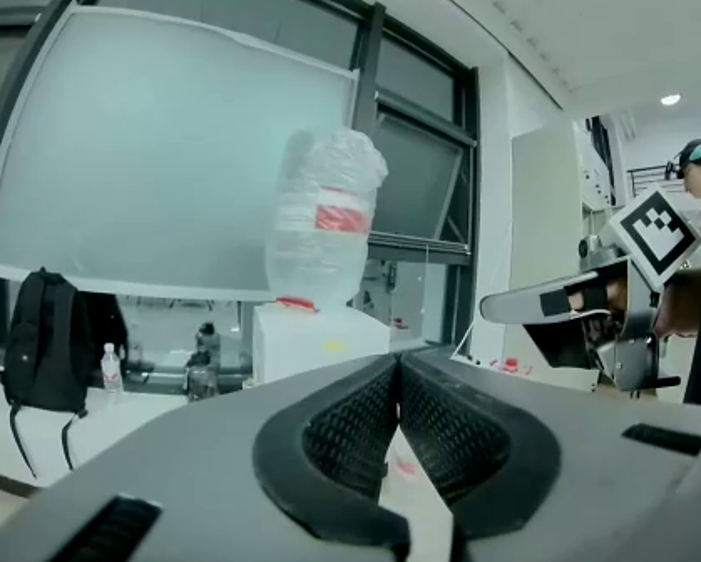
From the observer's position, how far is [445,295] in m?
1.85

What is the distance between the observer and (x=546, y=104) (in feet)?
5.05

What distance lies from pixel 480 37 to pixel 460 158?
97.8 cm

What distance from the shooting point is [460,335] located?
68.02 inches

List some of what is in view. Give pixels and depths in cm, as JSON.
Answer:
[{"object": "dispenser", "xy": [310, 345], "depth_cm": 60.0}]

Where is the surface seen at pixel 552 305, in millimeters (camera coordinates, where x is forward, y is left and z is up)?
(168, -162, -26)

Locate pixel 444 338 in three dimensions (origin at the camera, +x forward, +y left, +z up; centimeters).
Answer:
(186.0, -70.3, -46.2)

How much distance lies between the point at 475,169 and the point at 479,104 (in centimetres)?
59.0

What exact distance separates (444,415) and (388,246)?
134.3 cm

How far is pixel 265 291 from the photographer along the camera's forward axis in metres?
1.23

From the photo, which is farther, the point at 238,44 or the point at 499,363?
the point at 499,363

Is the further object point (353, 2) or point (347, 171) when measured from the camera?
point (353, 2)

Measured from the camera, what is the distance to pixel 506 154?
1345 mm

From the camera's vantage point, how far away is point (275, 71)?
104.6 cm

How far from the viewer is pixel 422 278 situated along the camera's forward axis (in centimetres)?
181.0

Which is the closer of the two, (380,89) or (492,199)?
(380,89)

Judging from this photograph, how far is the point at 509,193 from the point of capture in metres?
1.35

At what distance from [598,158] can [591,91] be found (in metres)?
1.33
